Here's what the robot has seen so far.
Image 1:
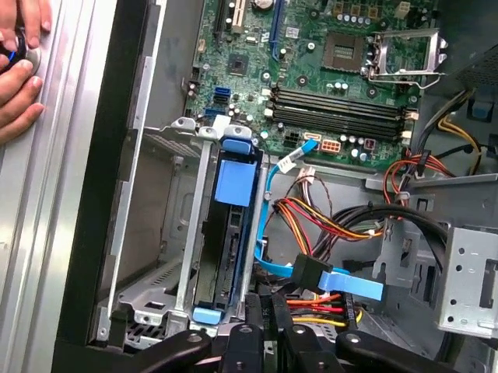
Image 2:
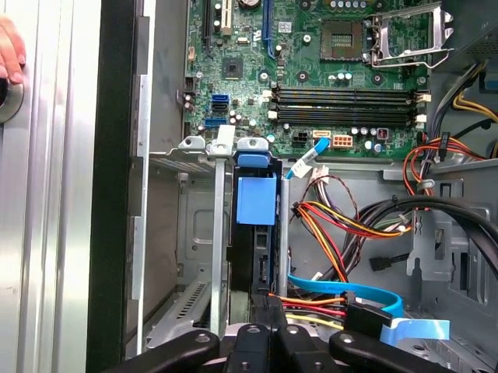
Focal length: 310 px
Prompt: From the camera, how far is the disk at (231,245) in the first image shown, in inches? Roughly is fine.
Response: Depth: 8 inches.

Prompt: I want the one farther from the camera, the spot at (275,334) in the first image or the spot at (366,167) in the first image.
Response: The spot at (366,167) in the first image sits farther back.

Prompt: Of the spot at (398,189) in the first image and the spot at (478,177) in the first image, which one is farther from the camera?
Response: The spot at (398,189) in the first image, I'd say.

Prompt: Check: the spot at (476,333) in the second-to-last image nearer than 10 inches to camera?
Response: yep

